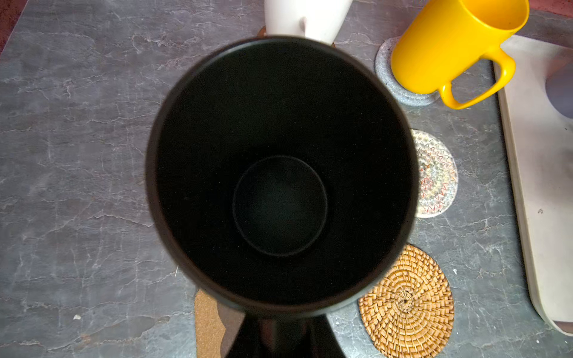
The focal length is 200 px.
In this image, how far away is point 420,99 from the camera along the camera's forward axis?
0.27 metres

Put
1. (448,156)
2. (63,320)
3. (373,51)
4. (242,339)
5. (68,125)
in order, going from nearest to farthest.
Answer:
1. (242,339)
2. (63,320)
3. (68,125)
4. (448,156)
5. (373,51)

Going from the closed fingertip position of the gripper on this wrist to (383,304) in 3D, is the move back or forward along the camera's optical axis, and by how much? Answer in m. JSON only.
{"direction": "forward", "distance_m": 0.116}

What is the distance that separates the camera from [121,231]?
20.0cm

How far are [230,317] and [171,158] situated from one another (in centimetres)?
18.0

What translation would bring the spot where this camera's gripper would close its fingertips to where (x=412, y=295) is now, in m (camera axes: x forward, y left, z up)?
(0.121, -0.138, -0.067)

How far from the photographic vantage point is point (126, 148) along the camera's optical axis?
0.22m

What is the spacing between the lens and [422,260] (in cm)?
22.5

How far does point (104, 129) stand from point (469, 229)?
1.429 ft

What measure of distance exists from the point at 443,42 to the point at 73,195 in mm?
399

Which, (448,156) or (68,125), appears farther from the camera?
(448,156)

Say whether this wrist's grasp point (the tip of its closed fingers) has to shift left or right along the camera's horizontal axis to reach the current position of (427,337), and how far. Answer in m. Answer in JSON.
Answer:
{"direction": "right", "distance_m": 0.148}

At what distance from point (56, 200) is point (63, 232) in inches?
1.22

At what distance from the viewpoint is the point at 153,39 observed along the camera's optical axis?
0.25 meters

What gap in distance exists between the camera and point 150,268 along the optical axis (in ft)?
0.64

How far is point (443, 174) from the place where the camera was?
9.90 inches

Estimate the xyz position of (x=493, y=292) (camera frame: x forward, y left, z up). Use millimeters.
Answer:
(232, -241, -124)

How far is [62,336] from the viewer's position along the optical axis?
17.6cm

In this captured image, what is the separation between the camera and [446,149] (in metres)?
0.26

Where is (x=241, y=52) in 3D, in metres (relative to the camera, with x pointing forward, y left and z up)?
(0.069, 0.015, 0.040)

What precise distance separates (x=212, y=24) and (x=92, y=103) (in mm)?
168

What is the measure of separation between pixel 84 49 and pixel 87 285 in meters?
0.24

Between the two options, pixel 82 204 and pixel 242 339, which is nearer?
pixel 242 339

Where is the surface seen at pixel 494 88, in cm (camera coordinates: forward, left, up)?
(20.2, -21.1, 8.4)

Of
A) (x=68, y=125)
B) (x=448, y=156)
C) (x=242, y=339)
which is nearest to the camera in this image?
(x=242, y=339)

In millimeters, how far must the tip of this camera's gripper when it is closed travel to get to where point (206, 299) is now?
135

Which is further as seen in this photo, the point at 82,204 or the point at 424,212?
the point at 424,212
